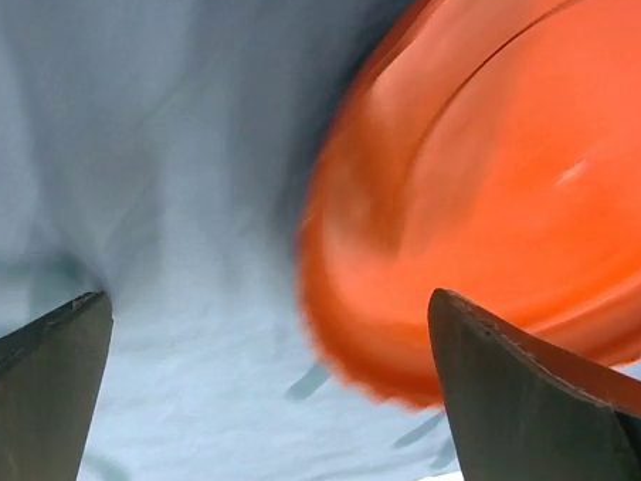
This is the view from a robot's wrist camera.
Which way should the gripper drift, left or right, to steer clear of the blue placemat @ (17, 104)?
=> Right.
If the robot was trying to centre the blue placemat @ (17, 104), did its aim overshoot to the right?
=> Yes.
